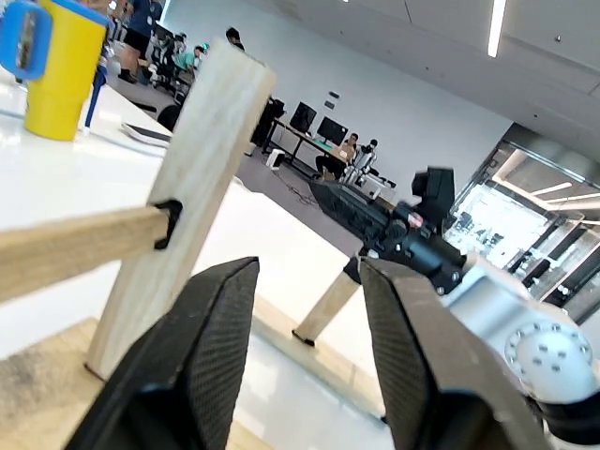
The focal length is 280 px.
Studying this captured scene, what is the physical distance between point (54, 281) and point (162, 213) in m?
0.056

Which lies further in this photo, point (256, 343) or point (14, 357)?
point (256, 343)

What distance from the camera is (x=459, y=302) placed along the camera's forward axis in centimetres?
23.0

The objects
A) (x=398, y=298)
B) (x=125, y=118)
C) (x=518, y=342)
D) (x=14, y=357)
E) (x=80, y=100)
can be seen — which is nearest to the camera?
(x=398, y=298)

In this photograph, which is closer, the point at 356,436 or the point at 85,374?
the point at 85,374

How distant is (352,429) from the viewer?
0.269m

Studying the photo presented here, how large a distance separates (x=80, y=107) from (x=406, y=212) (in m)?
0.548

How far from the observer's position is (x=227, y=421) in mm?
73

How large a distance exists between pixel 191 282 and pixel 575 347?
10.32 inches

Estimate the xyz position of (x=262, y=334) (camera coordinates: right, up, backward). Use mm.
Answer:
(-48, -97, -309)

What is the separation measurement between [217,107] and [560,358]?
27.9cm

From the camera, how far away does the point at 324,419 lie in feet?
0.865

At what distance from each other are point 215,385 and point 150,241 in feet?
0.360

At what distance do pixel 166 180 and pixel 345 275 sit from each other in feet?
0.550

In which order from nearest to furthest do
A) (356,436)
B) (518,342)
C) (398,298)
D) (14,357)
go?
(398,298) < (14,357) < (518,342) < (356,436)

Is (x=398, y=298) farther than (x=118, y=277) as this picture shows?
No

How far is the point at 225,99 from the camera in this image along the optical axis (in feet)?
0.509

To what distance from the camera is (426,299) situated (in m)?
0.068

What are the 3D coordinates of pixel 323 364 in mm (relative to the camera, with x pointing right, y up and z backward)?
(19, -126, -300)

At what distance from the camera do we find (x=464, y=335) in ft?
0.194

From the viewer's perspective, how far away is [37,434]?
0.459ft

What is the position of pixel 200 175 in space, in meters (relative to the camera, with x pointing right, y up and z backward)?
(-0.060, 0.039, -0.161)

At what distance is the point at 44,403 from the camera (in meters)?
0.153
